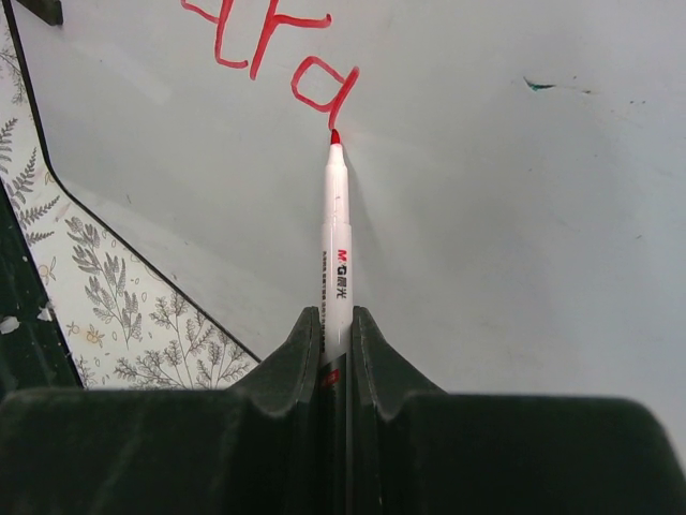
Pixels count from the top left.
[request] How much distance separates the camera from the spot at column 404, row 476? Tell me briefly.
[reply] Roughly 3.2 centimetres from the viewpoint.
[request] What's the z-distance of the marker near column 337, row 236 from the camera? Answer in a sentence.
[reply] It's roughly 12.9 centimetres from the lens.
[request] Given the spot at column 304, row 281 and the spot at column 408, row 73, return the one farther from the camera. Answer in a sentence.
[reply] The spot at column 304, row 281 is the farther one.
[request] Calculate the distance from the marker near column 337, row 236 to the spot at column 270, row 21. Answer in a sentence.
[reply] It's about 6.9 centimetres.
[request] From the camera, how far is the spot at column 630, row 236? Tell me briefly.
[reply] Roughly 10.9 centimetres.
